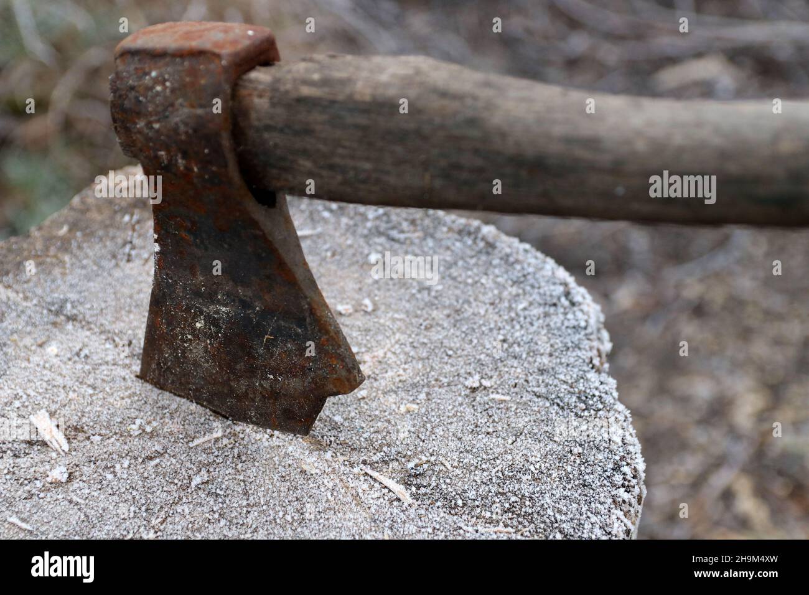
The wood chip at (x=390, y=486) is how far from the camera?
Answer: It's about 0.403 m away.
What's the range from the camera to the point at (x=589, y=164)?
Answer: Looks like 0.341 m.
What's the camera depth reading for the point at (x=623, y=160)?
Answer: Somewhere near 0.338 m.
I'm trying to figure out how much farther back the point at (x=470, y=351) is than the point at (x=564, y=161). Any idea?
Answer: Around 0.112 m deeper.
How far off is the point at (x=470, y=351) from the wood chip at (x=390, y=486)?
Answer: roughly 0.077 m
